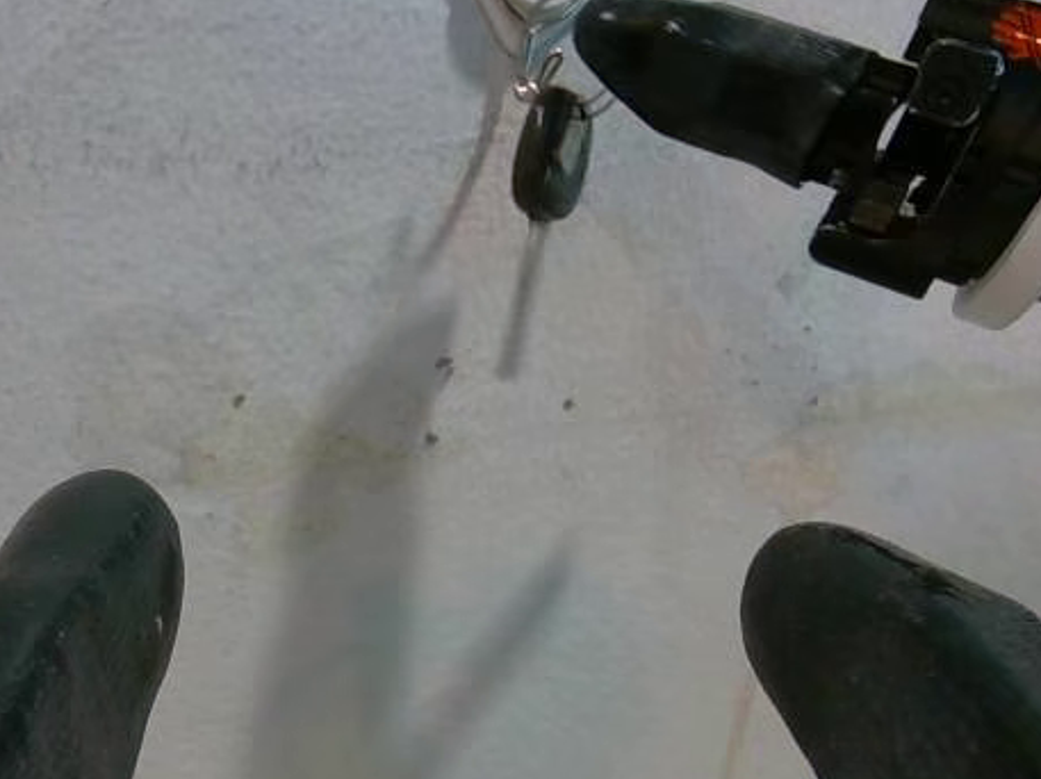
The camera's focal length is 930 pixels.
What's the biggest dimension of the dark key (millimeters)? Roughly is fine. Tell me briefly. That's around 36mm.
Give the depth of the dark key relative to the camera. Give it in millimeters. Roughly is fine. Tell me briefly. I'd estimate 259mm.
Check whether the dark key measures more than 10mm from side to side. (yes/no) yes
